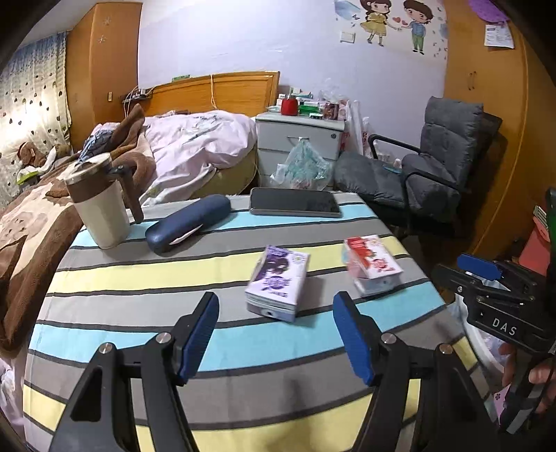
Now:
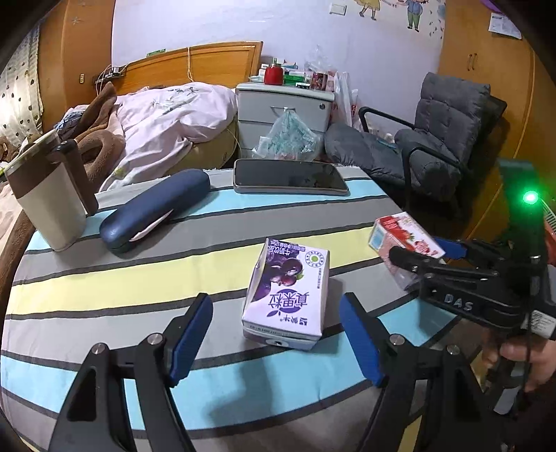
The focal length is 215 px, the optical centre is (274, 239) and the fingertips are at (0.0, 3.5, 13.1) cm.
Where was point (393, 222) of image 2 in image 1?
[361, 242]
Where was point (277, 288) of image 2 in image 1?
[270, 275]
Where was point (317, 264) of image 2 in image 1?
[299, 262]
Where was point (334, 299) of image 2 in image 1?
[315, 290]
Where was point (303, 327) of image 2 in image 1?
[284, 298]
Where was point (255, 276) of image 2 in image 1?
[257, 267]
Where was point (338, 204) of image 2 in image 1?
[330, 224]
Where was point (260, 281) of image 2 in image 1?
[260, 270]
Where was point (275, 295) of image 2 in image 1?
[268, 279]
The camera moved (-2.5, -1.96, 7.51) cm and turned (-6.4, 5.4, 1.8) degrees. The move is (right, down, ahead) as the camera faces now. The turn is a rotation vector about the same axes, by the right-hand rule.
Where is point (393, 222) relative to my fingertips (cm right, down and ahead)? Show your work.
In image 1: (361, 242)
Lens distortion: too large to triangulate
Estimated depth: about 19.8 cm
Right of the camera: about 12.4 cm
Down from the camera: about -1.8 cm
Offset = (right, down, depth) - fingertips = (12.4, -1.8, 19.8) - (0.0, 3.5, 13.1) = (12.4, -5.3, 6.7) cm
Is that point where the fingertips would close? no
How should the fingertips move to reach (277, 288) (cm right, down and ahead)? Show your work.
In image 1: (270, 275)
Lens distortion: small
With the camera's turn undone = (270, 275) rotated by (6.4, -5.4, -1.8) degrees = (251, 251)
Disparity in y = 251 - 288 = -37 px
Pixels from centre = 251 - 239 = 12 px
Depth = (focal length * move down - pixels from centre * move ahead) / disparity = (215 * (-1.96) - 12 * 7.51) / (-37) = (-421.4 - 90.12) / (-37) = -511.52 / (-37) = 13.8 cm
Right of the camera = (x - centre x) * depth / focal length = (277 - 274) * 13.8 / 215 = 0.2 cm
Down from the camera = (y - centre y) * depth / focal length = (288 - 239) * 13.8 / 215 = 3.1 cm
Offset = (right, down, depth) - fingertips = (0.2, 3.1, 13.8) - (0.0, 3.5, 13.1) = (0.2, -0.4, 0.7) cm
Is that point where the fingertips would close? maybe
